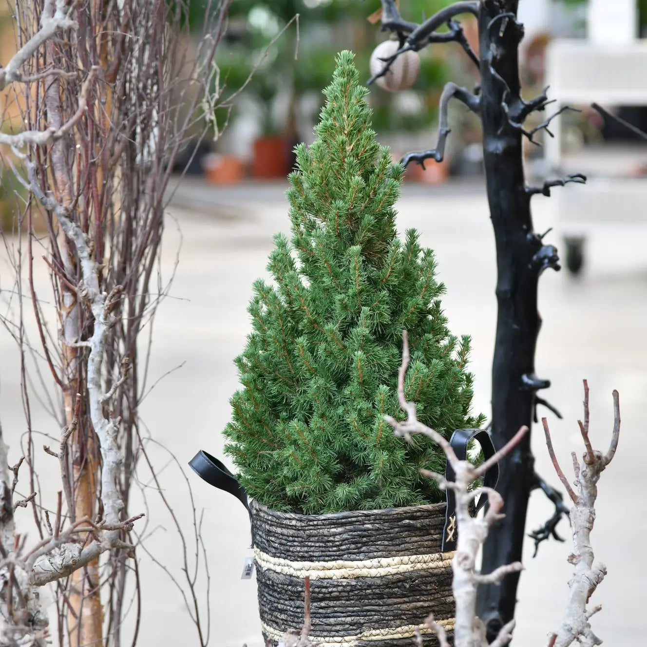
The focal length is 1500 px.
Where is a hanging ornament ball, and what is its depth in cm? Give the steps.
Location: (397, 68)
Endpoints: (375, 47), (412, 84)
Span in pixels = √((412 − 375)² + (84 − 47)²) = 52 px
Actual span ≈ 8.2 cm
Distance from the camera = focal length × actual span ÷ span in pixels = 1500 × 8.2 ÷ 52 = 236.5 cm
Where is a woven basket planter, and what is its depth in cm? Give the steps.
Location: (353, 573)
Endpoints: (256, 567), (450, 579)
Span in pixels = √((450 − 256)² + (579 − 567)²) = 194 px
Actual span ≈ 21.4 cm
Distance from the camera = focal length × actual span ÷ span in pixels = 1500 × 21.4 ÷ 194 = 165.5 cm
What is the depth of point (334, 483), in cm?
167.4
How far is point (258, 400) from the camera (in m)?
1.710
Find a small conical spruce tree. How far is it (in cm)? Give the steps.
Location: (344, 335)
Endpoints: (337, 510), (351, 54)
Span in pixels = √((351 − 337)² + (510 − 54)²) = 456 px
Actual span ≈ 51.8 cm
Distance from the camera = focal length × actual span ÷ span in pixels = 1500 × 51.8 ÷ 456 = 170.4 cm
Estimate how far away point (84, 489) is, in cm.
191.4
